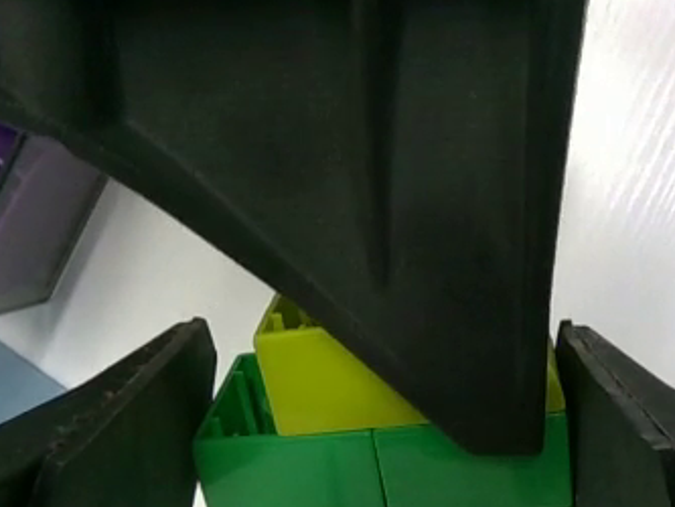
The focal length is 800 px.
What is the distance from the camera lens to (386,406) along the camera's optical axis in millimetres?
125

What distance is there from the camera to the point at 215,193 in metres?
0.101

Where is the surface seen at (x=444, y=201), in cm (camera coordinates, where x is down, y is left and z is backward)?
(-0.6, -1.4, -9.9)

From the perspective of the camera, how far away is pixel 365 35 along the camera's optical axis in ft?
0.278

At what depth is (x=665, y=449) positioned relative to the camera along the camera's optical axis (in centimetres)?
8.3

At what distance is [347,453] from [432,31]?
7.0cm

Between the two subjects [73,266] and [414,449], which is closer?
[414,449]

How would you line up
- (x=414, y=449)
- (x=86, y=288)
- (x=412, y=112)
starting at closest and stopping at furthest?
(x=412, y=112), (x=414, y=449), (x=86, y=288)

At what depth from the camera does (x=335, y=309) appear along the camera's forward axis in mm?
108

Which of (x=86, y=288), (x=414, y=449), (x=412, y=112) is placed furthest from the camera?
(x=86, y=288)

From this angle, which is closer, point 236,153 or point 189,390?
point 236,153

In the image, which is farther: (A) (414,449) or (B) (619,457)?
(A) (414,449)

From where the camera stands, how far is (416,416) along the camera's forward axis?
12.5cm

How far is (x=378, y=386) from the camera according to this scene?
4.87 inches

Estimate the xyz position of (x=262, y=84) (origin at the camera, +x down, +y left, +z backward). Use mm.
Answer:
(-20, 9, -94)

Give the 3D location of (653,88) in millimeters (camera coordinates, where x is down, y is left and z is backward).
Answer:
(-54, -103, -248)

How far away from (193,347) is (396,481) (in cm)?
4.2

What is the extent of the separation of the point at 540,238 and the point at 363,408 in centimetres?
4.3

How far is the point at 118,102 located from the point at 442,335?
0.168ft

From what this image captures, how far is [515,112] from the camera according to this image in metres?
0.092

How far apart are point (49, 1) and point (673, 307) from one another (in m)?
0.222

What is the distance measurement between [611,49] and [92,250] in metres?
0.197

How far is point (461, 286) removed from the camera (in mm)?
105
